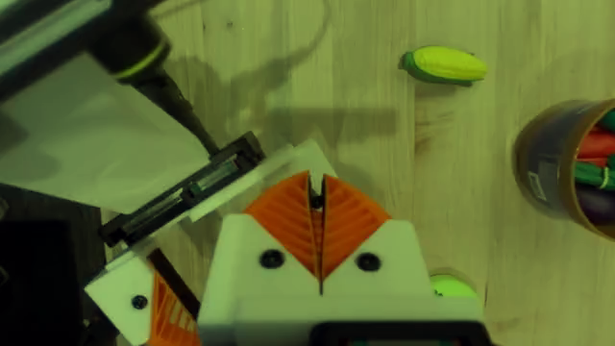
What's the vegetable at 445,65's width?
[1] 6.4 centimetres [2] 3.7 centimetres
[2] 3.7 centimetres
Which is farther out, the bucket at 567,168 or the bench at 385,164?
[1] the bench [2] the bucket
[1] the bench
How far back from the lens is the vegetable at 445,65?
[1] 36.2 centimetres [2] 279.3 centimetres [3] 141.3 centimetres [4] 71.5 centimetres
[1] 36.2 centimetres
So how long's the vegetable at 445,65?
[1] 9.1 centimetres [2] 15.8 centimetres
[1] 9.1 centimetres
